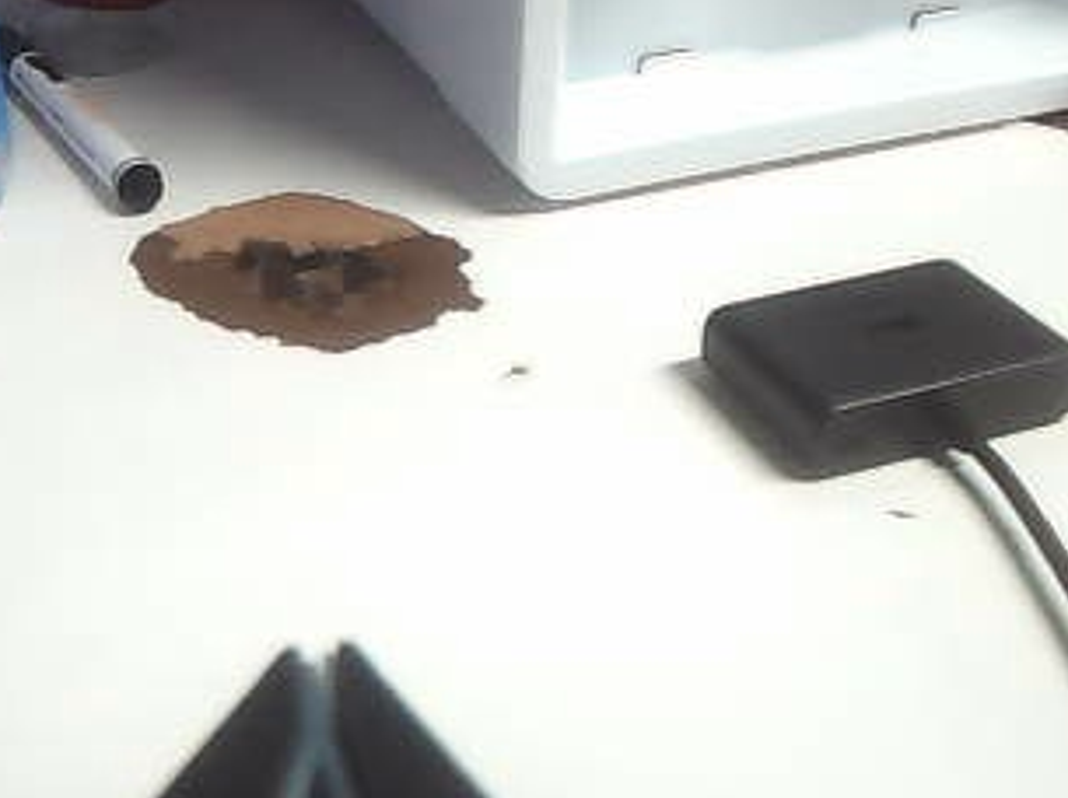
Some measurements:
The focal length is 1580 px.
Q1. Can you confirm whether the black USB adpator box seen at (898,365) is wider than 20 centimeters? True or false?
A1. false

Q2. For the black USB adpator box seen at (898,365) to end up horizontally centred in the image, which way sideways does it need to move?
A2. left

